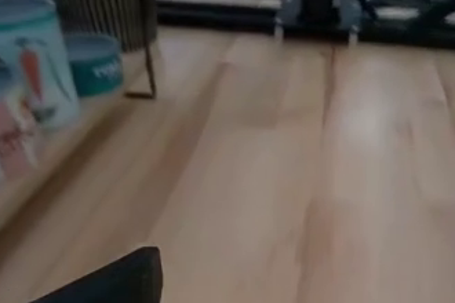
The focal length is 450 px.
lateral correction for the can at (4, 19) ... left
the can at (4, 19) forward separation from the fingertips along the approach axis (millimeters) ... 223
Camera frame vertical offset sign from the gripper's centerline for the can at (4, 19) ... up
